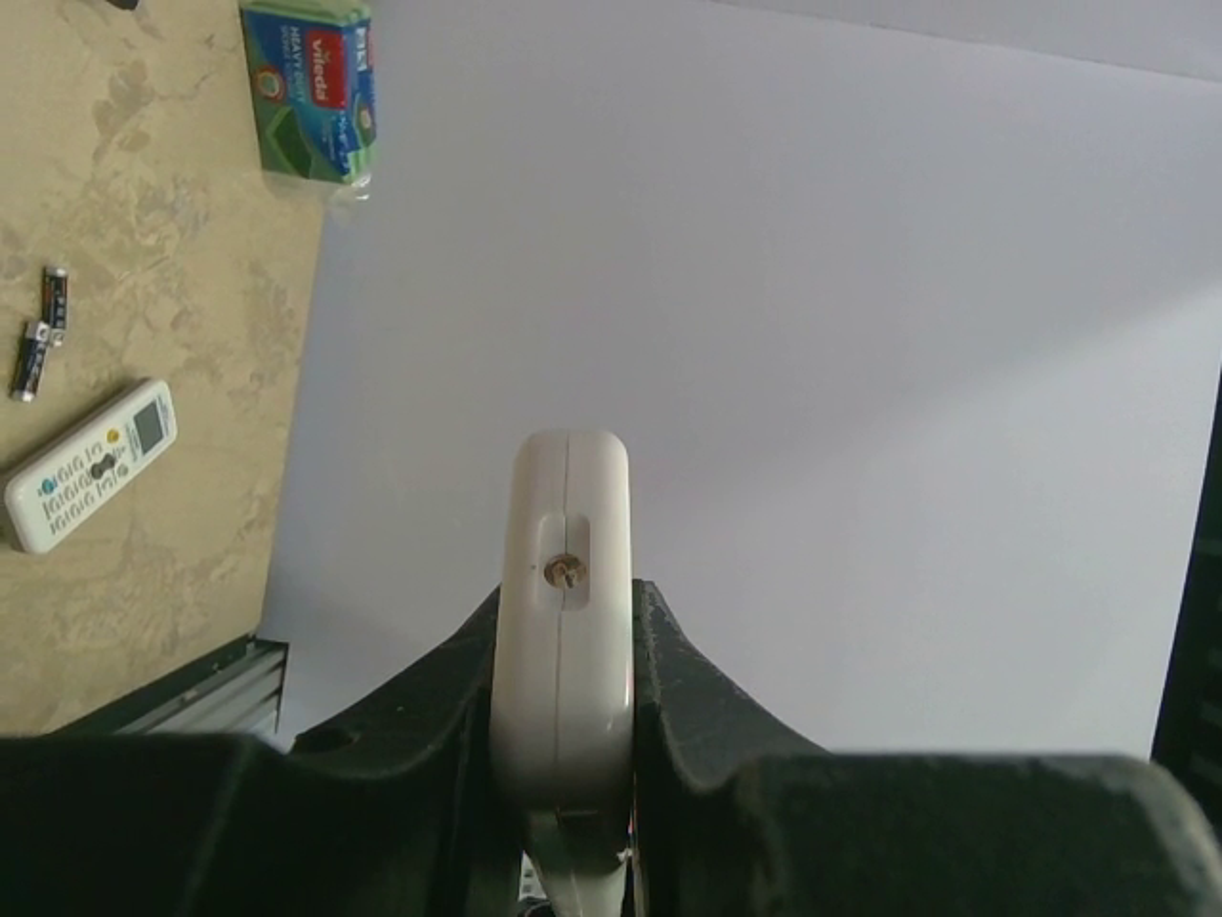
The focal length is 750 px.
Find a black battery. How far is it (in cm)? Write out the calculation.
Location: (31, 354)
Opposite edges: (21, 399), (40, 321)
Size in pixels = sqrt((40 - 21)^2 + (399 - 321)^2) = 80 px
Actual size: about 4.2 cm
Depth = focal length * actual size / size in pixels = 750 * 4.2 / 80 = 39.4 cm
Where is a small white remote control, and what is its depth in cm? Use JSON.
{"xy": [96, 459], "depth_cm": 42.8}
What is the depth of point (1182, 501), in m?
0.760
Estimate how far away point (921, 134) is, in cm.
76.5
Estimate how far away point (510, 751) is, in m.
0.085
